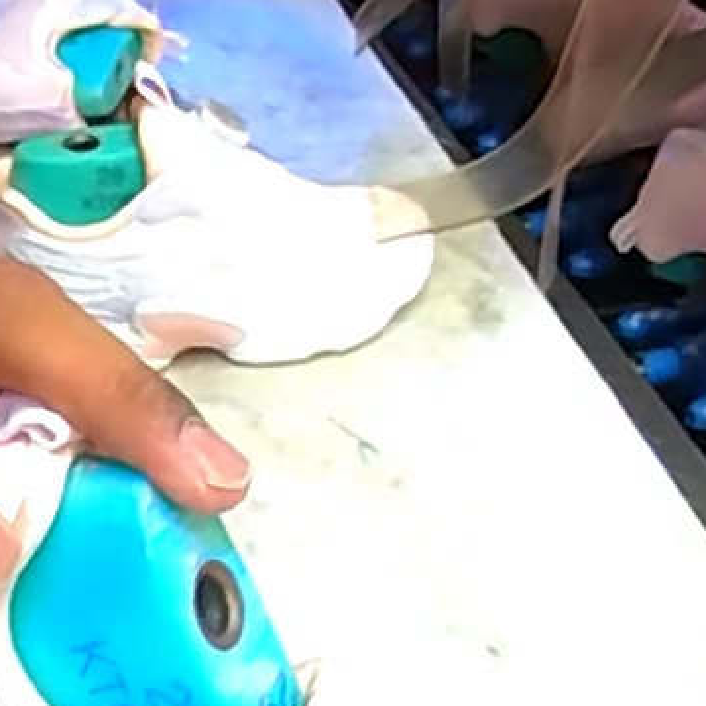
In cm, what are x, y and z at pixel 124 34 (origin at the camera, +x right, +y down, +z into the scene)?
(-12.4, -17.4, 68.4)

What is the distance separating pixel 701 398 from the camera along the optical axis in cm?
59.2

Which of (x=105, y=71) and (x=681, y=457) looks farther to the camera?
(x=105, y=71)

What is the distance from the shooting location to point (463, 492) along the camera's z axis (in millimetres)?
475

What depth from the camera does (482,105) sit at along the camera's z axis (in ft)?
2.733

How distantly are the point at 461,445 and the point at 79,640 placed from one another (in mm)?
293

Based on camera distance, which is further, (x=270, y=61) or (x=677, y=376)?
(x=270, y=61)

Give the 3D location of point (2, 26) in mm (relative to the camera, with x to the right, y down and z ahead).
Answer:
(-187, -174, 674)

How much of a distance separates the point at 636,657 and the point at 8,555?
27.1cm

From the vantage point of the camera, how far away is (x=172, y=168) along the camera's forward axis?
0.505 metres

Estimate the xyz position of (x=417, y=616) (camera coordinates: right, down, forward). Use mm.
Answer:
(23, 92, 419)

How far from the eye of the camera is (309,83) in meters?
0.750

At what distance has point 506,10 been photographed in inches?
34.80

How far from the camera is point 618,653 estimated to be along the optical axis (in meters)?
0.416

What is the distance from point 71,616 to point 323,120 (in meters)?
0.543

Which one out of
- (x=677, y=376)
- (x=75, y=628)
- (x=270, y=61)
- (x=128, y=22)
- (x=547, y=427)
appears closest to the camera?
(x=75, y=628)

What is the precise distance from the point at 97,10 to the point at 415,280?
0.269m

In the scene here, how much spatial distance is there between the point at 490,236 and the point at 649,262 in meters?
0.101

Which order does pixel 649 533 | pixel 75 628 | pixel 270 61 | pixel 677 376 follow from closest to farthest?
pixel 75 628, pixel 649 533, pixel 677 376, pixel 270 61

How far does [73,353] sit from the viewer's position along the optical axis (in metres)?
0.212

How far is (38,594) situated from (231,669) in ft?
0.121

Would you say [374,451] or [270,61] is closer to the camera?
[374,451]

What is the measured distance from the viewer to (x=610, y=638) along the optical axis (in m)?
0.421
